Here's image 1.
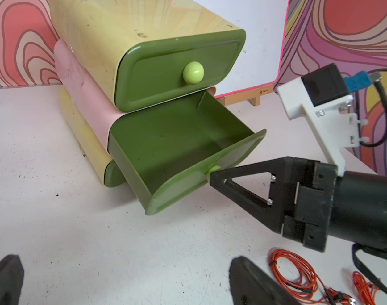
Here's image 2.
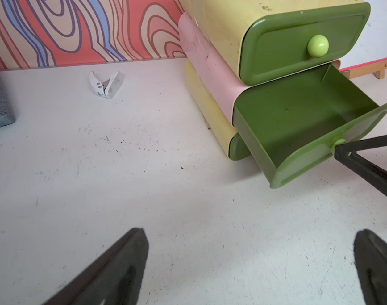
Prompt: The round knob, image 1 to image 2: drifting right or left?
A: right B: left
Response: A

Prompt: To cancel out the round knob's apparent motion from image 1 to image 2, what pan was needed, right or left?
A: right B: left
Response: A

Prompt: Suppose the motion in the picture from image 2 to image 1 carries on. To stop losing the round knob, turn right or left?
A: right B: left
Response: B

